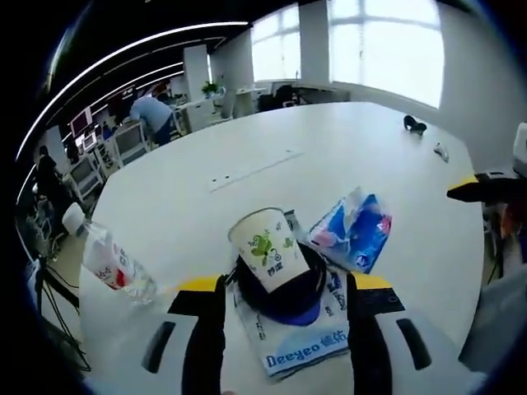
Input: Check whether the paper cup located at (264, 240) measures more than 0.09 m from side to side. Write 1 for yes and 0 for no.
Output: 0
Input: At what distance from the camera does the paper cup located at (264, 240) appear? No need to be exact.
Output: 0.17 m
